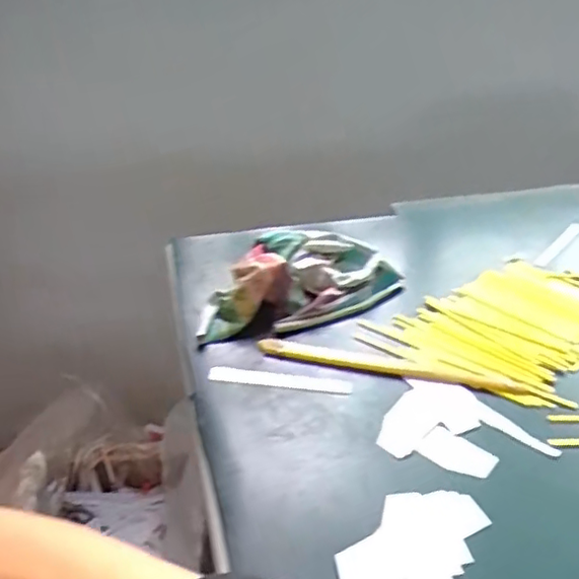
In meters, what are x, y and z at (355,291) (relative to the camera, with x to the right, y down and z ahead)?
(0.060, 0.002, 0.572)

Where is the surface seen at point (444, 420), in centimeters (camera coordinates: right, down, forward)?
(11.3, 9.6, 45.7)

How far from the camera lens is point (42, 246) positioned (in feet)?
3.565

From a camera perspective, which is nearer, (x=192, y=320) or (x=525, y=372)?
(x=525, y=372)

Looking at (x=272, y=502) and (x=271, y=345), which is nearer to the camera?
(x=272, y=502)

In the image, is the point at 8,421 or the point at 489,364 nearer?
the point at 489,364

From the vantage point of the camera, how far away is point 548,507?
1.317 ft

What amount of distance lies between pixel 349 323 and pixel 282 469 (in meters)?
0.170

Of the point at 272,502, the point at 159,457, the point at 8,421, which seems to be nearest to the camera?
the point at 272,502

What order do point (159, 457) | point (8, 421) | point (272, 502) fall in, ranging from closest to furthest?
point (272, 502) < point (159, 457) < point (8, 421)

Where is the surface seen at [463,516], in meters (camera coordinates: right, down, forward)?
(0.110, 0.143, 0.392)

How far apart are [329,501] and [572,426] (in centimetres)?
19.4

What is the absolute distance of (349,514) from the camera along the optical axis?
39.7 cm

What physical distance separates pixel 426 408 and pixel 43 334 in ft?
3.383

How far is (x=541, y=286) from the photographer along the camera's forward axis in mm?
593

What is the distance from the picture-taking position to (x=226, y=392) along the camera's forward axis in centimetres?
48.5

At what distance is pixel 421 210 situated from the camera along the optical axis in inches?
29.07

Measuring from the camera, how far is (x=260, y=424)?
1.488 ft

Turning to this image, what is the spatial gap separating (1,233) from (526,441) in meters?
0.935

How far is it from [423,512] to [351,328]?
0.633 feet

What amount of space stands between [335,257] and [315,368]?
0.141 m

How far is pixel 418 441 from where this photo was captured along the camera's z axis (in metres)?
0.441

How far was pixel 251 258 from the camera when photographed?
56.5 centimetres
